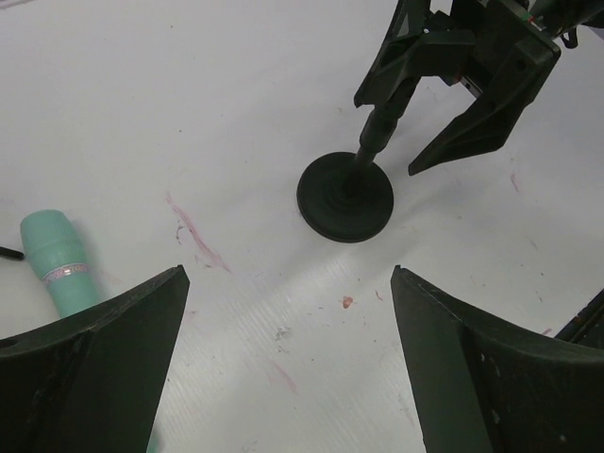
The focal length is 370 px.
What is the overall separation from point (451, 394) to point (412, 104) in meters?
0.464

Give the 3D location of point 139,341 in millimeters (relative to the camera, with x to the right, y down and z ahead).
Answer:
(-48, 32, 106)

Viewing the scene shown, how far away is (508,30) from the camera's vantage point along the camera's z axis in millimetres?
240

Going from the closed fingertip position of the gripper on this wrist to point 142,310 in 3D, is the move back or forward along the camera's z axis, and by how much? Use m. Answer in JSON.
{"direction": "back", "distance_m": 0.041}

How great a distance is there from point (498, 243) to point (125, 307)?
42.8 centimetres

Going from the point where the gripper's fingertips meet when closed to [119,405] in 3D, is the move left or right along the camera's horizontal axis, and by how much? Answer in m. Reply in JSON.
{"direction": "left", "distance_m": 0.042}

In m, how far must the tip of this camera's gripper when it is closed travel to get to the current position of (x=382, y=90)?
0.152

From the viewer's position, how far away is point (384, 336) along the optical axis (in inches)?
14.59

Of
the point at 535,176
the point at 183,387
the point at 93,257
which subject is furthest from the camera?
the point at 535,176

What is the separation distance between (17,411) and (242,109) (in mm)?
432

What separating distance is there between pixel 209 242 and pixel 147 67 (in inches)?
9.88

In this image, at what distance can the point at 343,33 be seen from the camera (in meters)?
0.527

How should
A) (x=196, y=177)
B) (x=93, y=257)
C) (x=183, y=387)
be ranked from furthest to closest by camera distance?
(x=196, y=177)
(x=93, y=257)
(x=183, y=387)

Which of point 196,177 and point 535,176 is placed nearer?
point 196,177

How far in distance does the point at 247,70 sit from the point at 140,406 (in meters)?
0.455

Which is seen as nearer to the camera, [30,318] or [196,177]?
[30,318]

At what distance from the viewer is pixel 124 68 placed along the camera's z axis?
45.6cm

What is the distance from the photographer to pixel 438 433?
101 millimetres

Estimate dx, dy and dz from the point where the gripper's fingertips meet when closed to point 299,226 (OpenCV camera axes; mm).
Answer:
(1, -24, 255)

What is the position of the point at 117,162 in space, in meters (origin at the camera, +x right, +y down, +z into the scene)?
(-0.207, -0.075, 0.406)

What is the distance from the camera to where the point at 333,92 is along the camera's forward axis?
18.97 inches

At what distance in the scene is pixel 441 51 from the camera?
0.226 metres

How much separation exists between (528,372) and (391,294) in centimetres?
33.4

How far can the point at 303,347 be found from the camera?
0.357m

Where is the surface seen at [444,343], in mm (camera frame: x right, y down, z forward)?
(37, 29, 96)

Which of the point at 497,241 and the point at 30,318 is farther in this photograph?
the point at 497,241

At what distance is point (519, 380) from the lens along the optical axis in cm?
6.3
